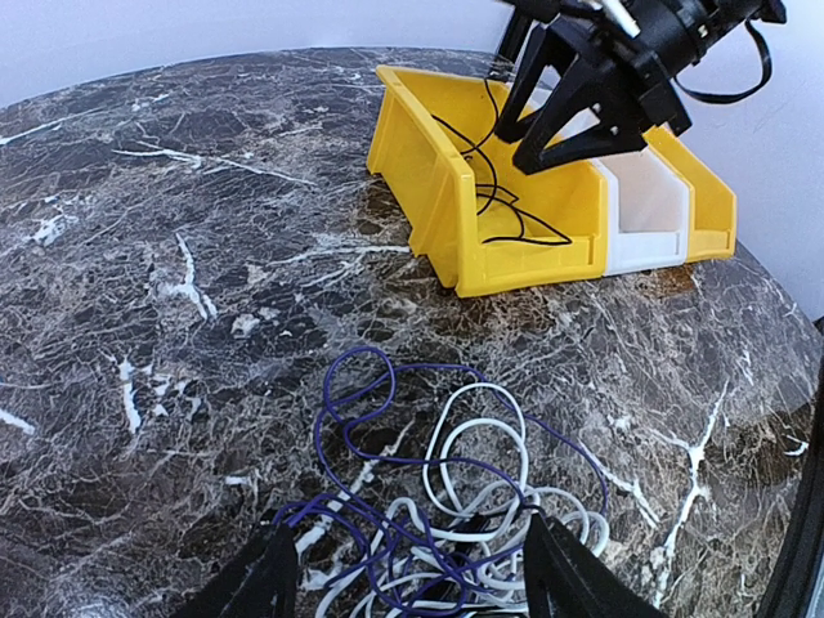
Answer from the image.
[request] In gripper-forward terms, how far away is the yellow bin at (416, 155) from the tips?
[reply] about 0.227 meters
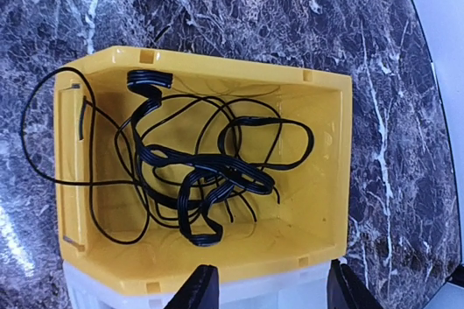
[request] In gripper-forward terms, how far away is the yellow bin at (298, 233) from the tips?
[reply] about 0.085 meters
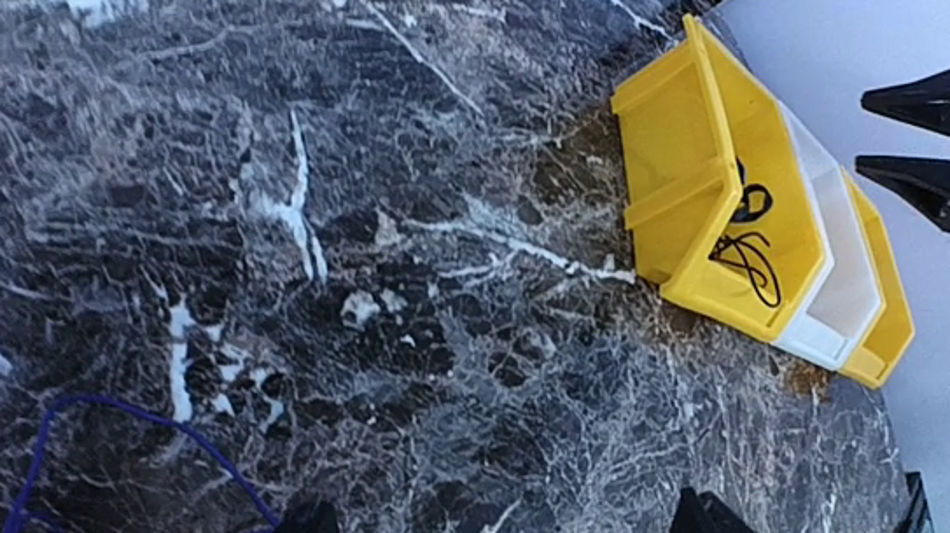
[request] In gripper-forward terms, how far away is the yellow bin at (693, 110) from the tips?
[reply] about 0.267 meters
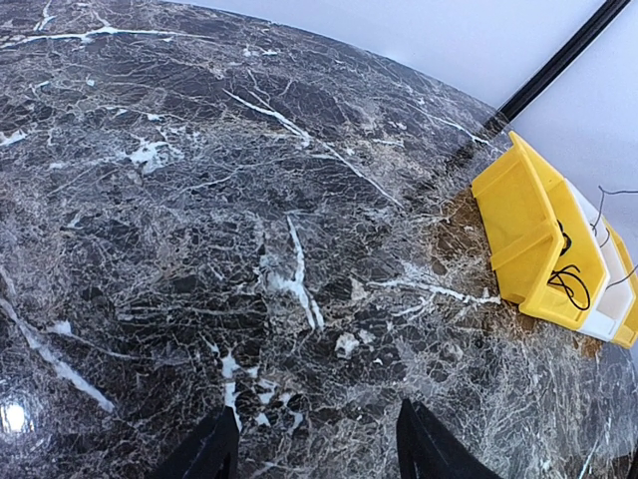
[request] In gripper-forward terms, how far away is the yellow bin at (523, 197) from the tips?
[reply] about 0.203 meters
